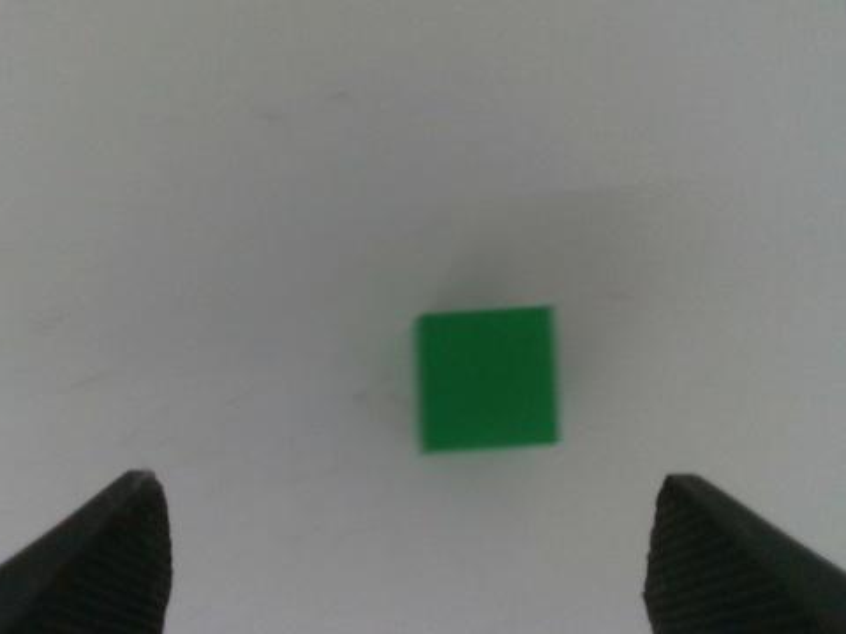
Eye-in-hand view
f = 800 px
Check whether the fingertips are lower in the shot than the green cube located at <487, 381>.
Yes.
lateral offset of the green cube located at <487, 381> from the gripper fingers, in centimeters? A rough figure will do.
Right: 4 centimeters.
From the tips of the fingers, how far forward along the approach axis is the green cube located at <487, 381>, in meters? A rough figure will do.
0.19 meters.
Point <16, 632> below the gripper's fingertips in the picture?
Yes.
